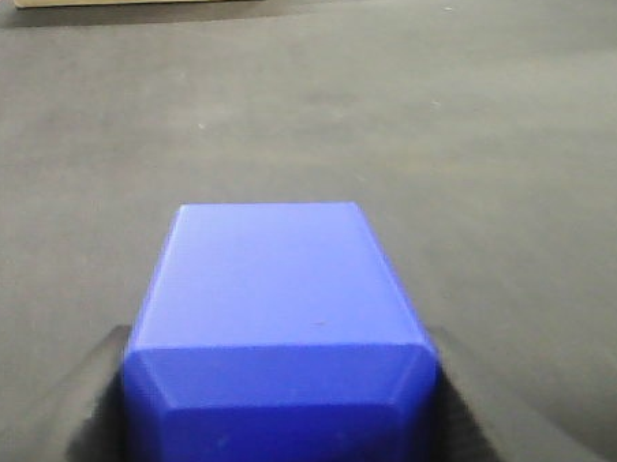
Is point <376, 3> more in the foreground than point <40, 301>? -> no
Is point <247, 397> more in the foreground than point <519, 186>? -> yes
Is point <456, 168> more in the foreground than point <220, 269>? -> no
